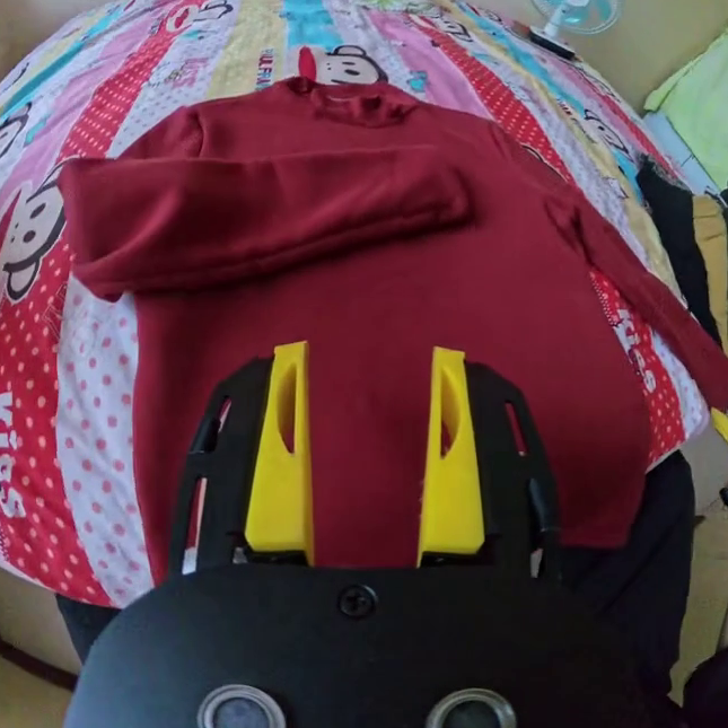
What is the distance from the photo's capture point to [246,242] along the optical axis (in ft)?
0.644

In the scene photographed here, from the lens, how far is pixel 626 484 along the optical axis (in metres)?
0.227

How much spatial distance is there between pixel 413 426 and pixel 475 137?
0.361 meters

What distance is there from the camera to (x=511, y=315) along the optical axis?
236 mm

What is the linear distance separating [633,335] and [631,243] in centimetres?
18.9

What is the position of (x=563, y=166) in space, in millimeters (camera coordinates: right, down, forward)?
(299, -294, 361)

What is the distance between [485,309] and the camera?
23.5 centimetres

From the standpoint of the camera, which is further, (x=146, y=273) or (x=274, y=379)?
(x=146, y=273)

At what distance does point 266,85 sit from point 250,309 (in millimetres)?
344

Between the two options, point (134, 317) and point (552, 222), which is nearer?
point (134, 317)

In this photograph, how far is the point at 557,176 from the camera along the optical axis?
335mm

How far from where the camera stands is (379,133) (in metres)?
0.295

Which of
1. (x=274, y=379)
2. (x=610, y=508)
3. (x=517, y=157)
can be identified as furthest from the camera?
(x=517, y=157)

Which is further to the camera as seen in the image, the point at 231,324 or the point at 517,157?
the point at 517,157

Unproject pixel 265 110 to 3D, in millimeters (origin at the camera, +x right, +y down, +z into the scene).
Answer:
(-109, -273, 267)

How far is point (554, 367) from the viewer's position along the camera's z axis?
22.6cm

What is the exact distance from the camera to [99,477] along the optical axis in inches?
6.04

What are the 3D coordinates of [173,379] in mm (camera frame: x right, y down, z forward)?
(-113, 10, 169)

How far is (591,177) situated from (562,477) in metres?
0.467

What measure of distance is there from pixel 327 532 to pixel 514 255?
26.6 cm

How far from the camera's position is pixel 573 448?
0.700 feet

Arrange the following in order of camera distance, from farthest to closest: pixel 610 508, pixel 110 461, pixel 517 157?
pixel 517 157
pixel 610 508
pixel 110 461

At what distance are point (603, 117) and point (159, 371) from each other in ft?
3.289
